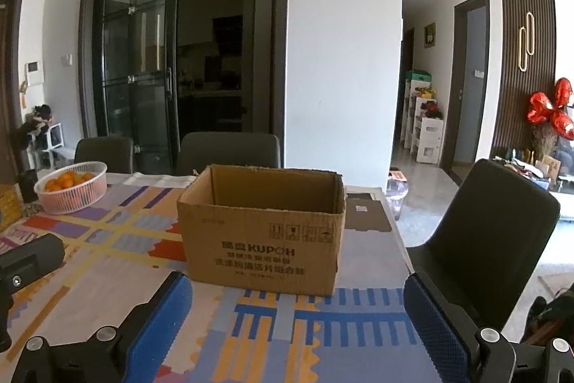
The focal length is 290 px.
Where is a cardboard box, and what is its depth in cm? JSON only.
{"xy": [261, 229], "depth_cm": 36.9}
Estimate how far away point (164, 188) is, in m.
0.77
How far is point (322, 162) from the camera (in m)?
1.58
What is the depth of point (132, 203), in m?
0.68
